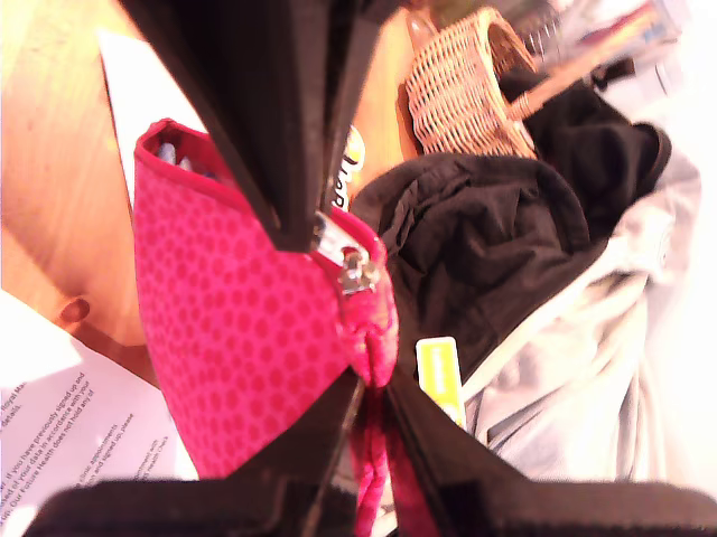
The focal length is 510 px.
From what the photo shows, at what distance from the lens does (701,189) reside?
58.2 centimetres

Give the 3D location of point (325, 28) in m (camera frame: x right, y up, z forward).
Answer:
(-0.008, 0.049, 0.102)

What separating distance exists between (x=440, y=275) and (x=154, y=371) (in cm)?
29.2

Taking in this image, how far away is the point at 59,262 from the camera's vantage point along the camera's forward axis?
0.922 feet

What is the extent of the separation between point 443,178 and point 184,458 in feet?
1.096

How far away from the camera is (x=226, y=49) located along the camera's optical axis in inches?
4.32

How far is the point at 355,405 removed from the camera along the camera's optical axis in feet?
0.343

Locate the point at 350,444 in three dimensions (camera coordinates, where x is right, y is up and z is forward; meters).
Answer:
(-0.003, -0.034, 0.098)

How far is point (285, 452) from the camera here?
0.281ft

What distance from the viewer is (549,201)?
509mm

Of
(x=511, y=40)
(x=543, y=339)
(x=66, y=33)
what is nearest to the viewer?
(x=66, y=33)

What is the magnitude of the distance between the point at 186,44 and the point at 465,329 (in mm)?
402

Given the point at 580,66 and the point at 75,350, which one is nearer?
the point at 75,350

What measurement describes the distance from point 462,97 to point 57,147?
1.349 feet

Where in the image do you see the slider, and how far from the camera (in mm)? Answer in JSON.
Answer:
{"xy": [355, 273], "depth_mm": 119}

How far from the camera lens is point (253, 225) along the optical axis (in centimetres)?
15.1

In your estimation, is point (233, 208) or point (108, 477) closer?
point (233, 208)

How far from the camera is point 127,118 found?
13.33 inches
